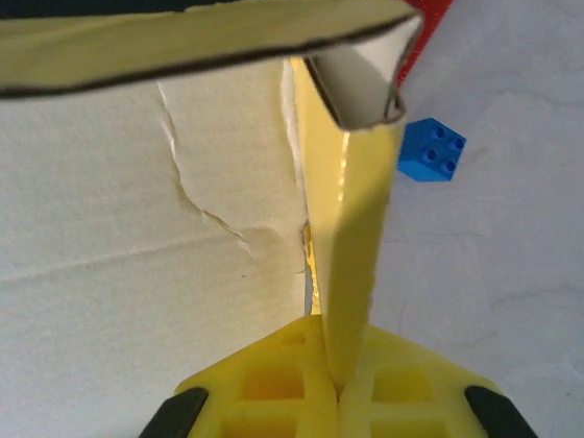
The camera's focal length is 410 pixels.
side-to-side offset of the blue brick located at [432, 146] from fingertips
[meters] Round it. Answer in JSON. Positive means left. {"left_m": -0.06}
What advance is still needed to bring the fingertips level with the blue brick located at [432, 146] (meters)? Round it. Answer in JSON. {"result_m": 0.18}
